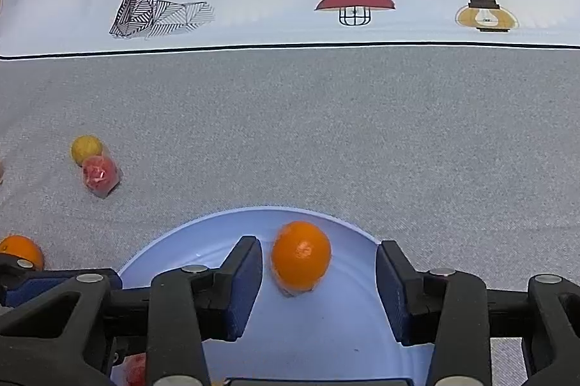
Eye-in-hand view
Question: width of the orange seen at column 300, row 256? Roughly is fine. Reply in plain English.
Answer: For the orange seen at column 300, row 256, the width is 0.03 m.

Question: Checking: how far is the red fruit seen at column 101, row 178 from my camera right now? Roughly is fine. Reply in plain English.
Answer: The camera sees the red fruit seen at column 101, row 178 at a depth of 0.33 m.

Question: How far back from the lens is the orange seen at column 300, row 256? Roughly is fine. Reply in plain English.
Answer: In camera coordinates, the orange seen at column 300, row 256 has a depth of 0.26 m.

